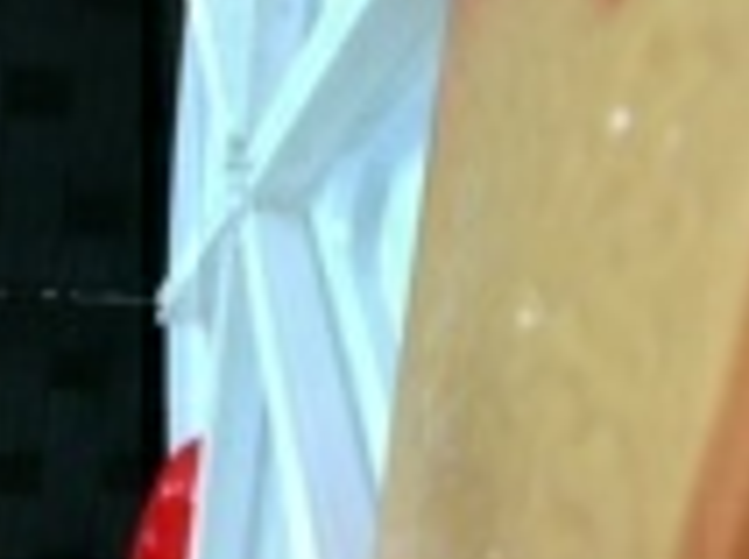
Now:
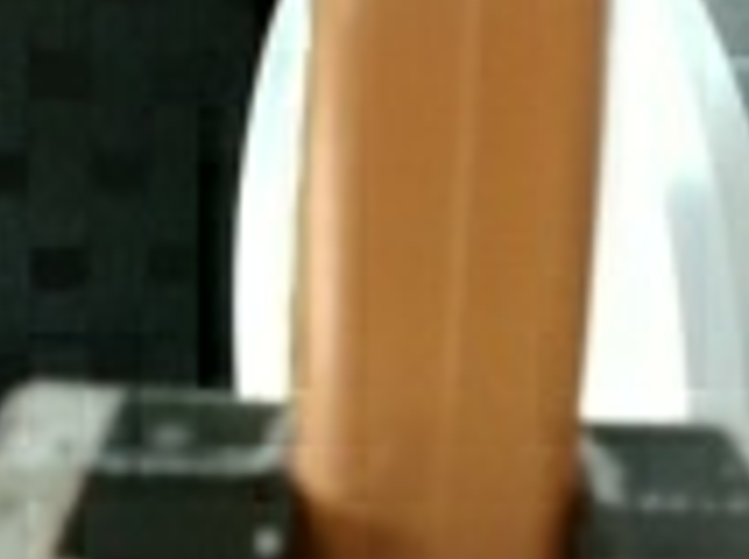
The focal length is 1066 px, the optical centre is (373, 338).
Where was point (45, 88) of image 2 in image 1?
out of view
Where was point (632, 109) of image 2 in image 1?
out of view
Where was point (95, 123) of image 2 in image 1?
out of view
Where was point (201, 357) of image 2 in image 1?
hidden
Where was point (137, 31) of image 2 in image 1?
out of view
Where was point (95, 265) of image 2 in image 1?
[80, 95]
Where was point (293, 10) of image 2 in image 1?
out of view
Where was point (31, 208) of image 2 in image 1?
[10, 16]
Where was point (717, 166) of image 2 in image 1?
out of view
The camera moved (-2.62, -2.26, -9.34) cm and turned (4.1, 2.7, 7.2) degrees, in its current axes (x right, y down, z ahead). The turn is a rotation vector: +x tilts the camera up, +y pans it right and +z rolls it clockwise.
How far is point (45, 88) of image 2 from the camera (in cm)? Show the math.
In image 1: out of view, so can't triangulate
Depth by eye ≈ 66.3 cm
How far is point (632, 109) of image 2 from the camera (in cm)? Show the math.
In image 1: out of view, so can't triangulate
Depth by eye ≈ 17.6 cm
